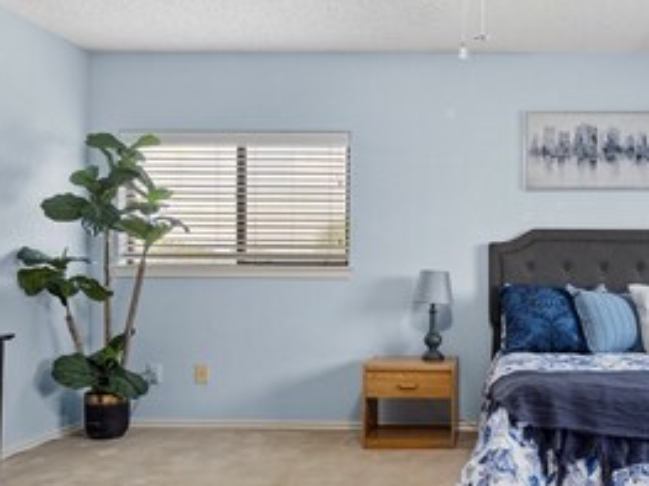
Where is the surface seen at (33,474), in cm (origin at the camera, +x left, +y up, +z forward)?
(139, -114, 452)

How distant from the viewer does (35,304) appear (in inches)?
209

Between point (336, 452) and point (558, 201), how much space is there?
81.3 inches

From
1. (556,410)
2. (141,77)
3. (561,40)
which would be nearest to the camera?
(556,410)

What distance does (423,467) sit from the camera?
4.34 meters

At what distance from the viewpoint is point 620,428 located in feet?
9.50

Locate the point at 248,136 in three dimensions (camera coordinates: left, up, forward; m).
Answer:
(0.46, 0.69, 5.66)

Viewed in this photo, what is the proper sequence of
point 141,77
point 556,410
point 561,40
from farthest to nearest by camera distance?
point 141,77 → point 561,40 → point 556,410

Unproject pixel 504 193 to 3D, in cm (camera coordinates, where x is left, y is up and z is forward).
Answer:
(-116, 32, 528)

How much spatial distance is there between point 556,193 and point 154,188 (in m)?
2.46

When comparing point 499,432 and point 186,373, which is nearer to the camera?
point 499,432

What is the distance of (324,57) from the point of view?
5565 millimetres

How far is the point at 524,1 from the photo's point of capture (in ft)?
13.9

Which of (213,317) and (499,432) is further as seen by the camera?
(213,317)

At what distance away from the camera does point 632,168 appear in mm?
5098

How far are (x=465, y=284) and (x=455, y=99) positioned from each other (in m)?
1.20

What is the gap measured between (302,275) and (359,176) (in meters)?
0.73

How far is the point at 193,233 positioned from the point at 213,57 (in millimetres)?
1146

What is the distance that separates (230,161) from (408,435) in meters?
2.13

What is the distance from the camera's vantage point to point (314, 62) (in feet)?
18.3

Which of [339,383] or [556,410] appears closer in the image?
[556,410]

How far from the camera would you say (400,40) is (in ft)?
16.8

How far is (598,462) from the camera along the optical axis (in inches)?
115
